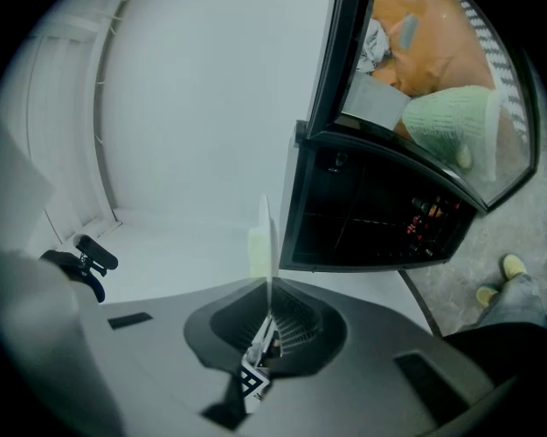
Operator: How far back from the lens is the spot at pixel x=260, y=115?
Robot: 57.3cm
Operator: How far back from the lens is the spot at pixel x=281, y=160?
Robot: 68.5cm
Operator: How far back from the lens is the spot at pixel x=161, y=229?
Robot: 97.8cm
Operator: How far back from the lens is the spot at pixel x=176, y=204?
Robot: 85.9cm
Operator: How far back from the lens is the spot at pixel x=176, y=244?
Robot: 87.5cm
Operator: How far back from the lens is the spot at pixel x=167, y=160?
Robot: 69.7cm
